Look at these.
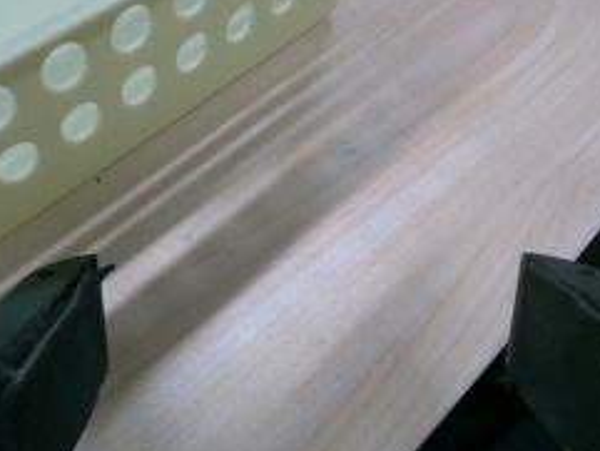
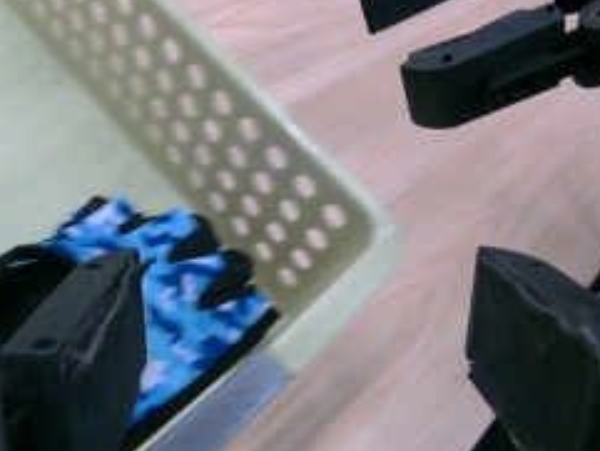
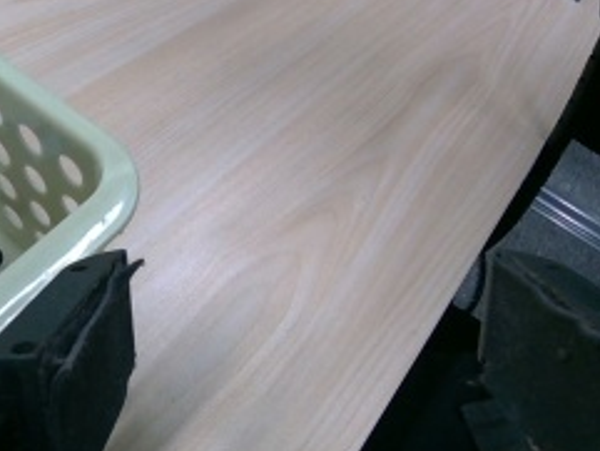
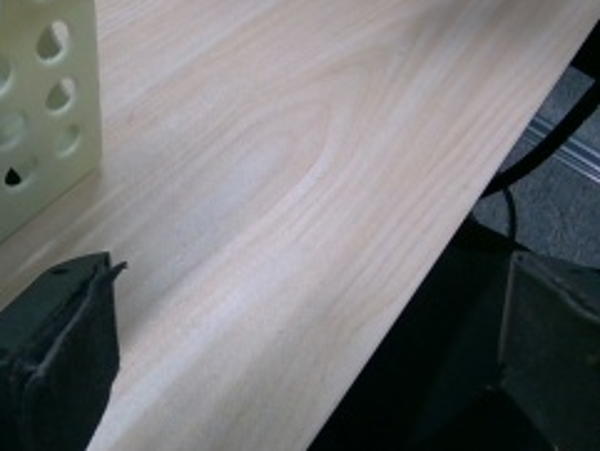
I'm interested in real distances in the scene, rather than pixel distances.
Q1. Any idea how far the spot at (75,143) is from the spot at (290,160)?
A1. approximately 2.7 inches

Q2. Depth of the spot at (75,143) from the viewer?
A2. approximately 5.5 inches

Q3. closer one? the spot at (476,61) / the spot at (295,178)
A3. the spot at (295,178)

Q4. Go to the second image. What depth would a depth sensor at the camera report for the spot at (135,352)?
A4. approximately 3.5 inches

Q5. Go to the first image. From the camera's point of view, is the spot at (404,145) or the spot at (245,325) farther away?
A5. the spot at (404,145)

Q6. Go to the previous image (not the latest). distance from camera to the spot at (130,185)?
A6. approximately 4.8 inches

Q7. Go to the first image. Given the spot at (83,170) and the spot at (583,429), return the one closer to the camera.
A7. the spot at (583,429)

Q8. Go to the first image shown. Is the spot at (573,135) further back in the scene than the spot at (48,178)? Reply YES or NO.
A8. YES

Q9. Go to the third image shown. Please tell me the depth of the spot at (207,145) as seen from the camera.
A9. approximately 9.9 inches

